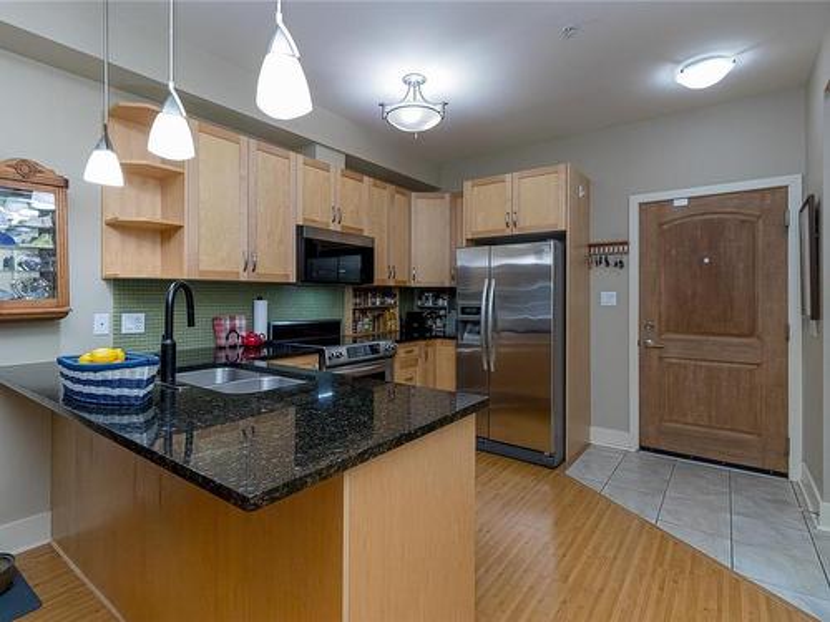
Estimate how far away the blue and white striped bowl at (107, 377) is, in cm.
142.3
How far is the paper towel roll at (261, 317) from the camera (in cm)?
332.9
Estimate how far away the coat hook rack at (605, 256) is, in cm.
388.9
